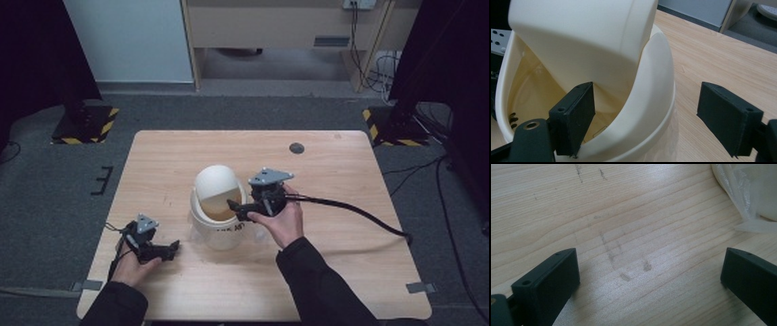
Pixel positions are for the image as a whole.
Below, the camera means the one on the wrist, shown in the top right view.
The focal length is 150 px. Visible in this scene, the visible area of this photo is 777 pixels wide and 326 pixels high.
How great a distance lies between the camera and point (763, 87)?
0.27 metres

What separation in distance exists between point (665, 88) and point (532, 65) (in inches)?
4.78

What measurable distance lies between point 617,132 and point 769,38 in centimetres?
180.2

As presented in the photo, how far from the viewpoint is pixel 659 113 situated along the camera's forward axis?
8.7cm

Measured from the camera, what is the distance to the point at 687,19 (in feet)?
5.12

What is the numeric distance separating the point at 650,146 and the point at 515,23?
0.12 meters

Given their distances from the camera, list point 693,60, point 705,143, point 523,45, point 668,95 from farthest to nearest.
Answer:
point 693,60 → point 705,143 → point 523,45 → point 668,95

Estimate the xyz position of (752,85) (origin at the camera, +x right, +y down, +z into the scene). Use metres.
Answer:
(0.225, 0.010, 0.276)

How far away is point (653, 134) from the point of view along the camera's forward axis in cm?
8.9

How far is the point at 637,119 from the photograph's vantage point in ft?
0.24

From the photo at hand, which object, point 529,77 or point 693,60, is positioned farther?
point 693,60

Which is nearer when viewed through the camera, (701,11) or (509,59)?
(509,59)

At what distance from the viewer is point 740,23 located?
1518mm

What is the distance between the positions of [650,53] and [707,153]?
0.20 metres

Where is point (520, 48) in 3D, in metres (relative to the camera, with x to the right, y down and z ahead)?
(-0.088, -0.025, 0.113)

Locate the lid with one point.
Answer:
[582, 37]

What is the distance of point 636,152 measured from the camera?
8.5cm

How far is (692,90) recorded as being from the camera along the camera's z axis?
276 mm
